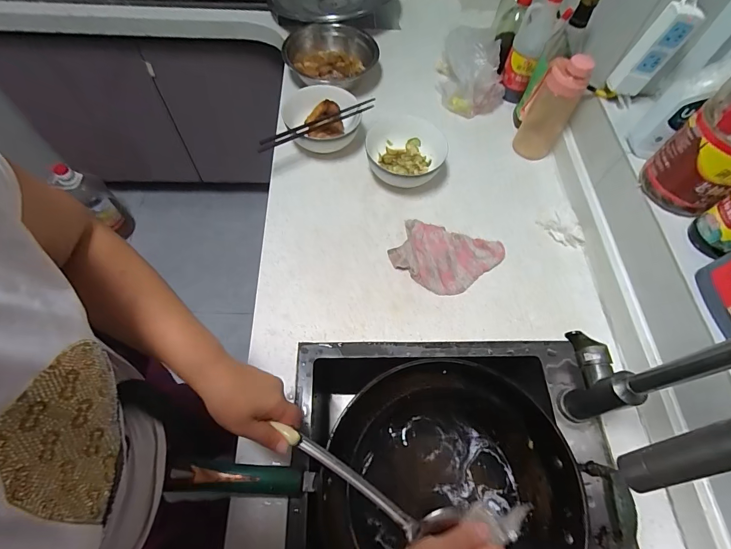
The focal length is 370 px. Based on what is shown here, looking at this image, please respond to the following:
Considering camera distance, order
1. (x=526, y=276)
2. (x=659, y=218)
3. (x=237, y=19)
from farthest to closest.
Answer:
(x=237, y=19) → (x=526, y=276) → (x=659, y=218)

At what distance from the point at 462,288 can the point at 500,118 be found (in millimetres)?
452

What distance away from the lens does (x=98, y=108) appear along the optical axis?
1475mm

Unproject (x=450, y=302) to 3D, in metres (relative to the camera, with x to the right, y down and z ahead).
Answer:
(0.138, 0.046, 0.607)

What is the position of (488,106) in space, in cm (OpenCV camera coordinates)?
(26.5, -36.1, 80.6)

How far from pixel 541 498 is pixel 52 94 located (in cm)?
202.8

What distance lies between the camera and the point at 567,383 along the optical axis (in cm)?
56.3

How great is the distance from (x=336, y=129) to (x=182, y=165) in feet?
3.691

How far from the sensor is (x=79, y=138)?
1.571 meters

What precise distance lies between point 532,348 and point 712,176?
32.3cm

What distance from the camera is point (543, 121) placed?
741 mm

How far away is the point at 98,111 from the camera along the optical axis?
58.37 inches

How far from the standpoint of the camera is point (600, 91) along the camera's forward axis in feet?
2.184

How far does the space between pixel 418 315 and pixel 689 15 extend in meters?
0.582

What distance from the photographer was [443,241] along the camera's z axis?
639 millimetres

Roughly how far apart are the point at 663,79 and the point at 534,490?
2.365ft

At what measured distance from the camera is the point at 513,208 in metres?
0.689

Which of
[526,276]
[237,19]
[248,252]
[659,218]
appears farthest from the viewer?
[248,252]

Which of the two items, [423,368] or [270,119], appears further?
[270,119]

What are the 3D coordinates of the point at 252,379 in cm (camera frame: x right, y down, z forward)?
(-11.9, 11.1, 39.3)

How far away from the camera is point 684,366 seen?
1.195ft

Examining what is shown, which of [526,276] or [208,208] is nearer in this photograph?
[526,276]

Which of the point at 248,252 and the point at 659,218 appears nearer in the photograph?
the point at 659,218
